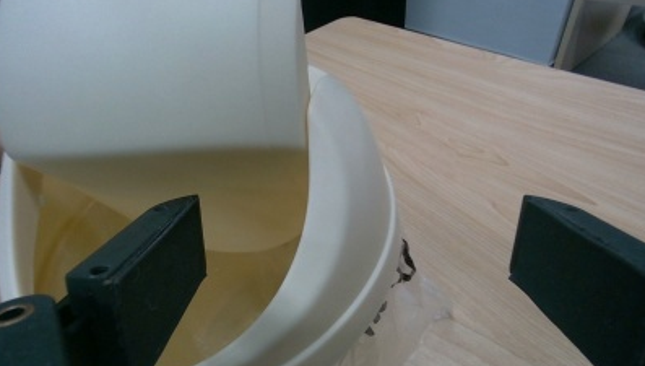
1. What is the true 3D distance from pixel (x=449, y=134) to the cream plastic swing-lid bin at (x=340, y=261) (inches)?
12.2 in
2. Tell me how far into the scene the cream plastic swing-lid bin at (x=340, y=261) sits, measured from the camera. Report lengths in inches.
3.5 in
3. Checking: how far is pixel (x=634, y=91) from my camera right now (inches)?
14.5 in
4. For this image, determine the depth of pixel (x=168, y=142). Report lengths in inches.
3.8 in
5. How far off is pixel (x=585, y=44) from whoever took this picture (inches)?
56.3 in
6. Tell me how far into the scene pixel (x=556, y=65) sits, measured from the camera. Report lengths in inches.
54.7 in
